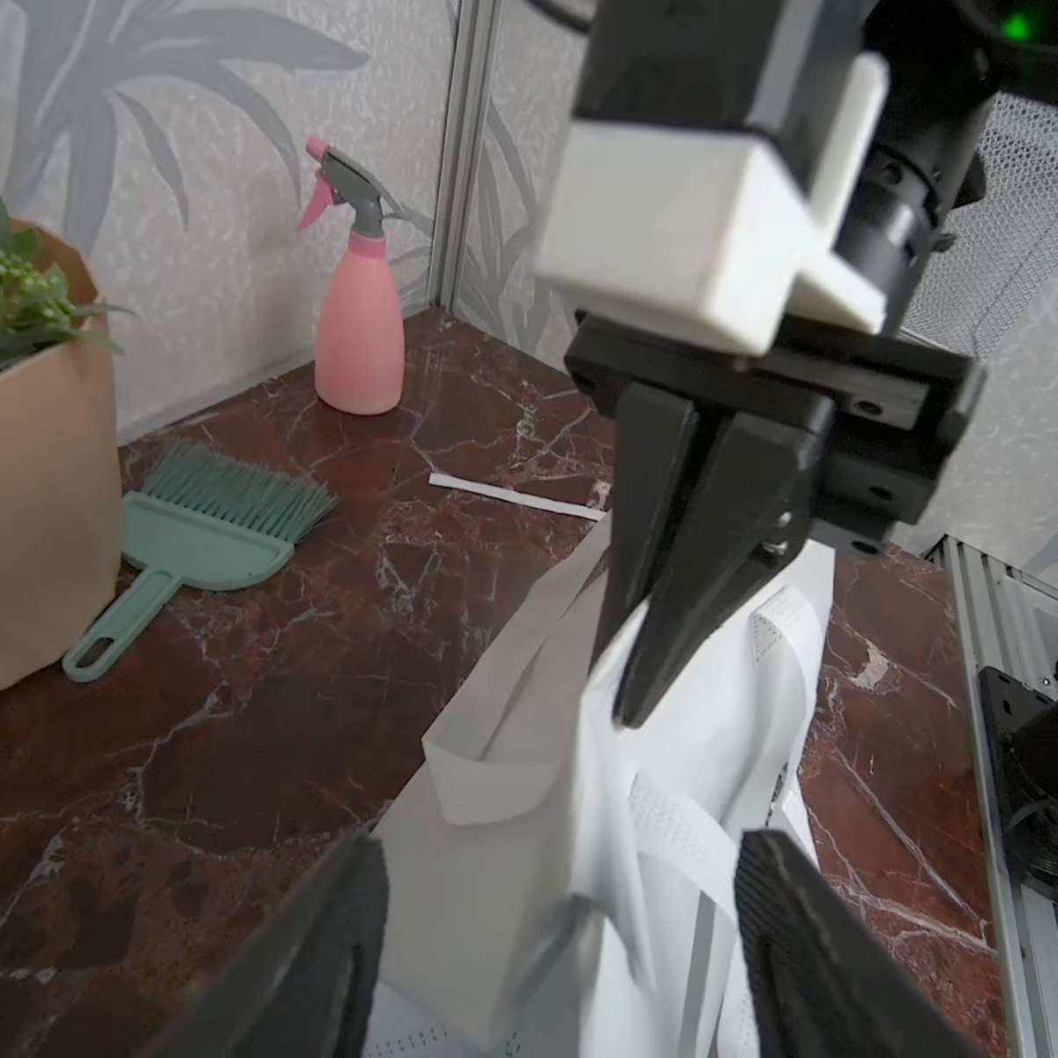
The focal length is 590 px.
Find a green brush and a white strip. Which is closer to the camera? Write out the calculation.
Green brush: at (219, 519), depth ≈ 43.1 cm
White strip: at (436, 479), depth ≈ 54.7 cm
Depths: 43.1 < 54.7
Closer to the camera: green brush
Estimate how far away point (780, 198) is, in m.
0.076
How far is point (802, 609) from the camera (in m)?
0.208
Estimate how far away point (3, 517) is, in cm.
25.6
